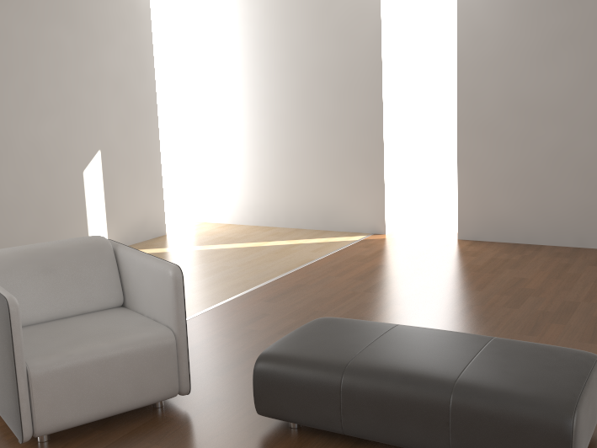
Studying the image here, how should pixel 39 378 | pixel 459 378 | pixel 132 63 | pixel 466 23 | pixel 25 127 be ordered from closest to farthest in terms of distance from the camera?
pixel 459 378, pixel 39 378, pixel 25 127, pixel 466 23, pixel 132 63

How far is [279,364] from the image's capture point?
306 cm

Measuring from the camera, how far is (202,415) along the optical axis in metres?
3.32

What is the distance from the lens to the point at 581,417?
2.58 m

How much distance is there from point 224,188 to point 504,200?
2973mm

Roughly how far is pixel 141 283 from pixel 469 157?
388cm

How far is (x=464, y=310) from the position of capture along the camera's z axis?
469 centimetres

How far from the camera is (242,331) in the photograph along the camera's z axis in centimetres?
445

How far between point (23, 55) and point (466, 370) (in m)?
4.59

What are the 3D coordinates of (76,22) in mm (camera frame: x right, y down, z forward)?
(-1906, -1729, 6354)

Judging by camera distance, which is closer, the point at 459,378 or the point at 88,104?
the point at 459,378

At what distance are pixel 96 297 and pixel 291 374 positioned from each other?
119 cm

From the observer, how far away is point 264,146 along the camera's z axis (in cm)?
762

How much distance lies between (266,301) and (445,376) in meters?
2.41

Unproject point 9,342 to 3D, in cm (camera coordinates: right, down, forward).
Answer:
(-113, 46, 292)

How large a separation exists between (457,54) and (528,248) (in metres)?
1.77

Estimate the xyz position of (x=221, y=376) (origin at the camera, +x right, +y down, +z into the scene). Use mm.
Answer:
(-391, 766, 3770)

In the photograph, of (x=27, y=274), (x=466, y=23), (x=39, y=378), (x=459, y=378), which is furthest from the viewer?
(x=466, y=23)

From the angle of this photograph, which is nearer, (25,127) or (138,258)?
(138,258)

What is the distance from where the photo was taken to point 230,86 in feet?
25.3

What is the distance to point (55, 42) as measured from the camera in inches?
243

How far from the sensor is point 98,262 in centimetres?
371

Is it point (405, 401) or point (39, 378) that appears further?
point (39, 378)
